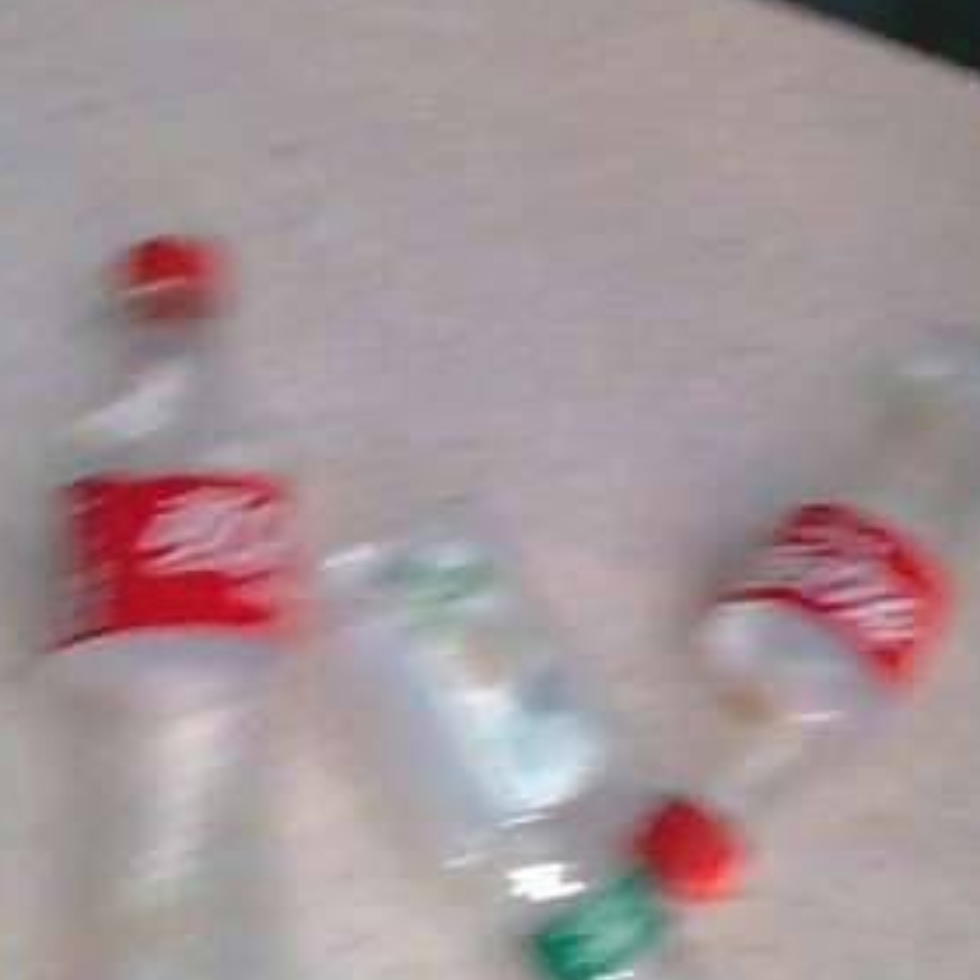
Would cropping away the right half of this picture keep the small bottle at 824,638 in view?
no
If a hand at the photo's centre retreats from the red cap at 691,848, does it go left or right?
left
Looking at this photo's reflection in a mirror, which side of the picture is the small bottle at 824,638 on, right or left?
left
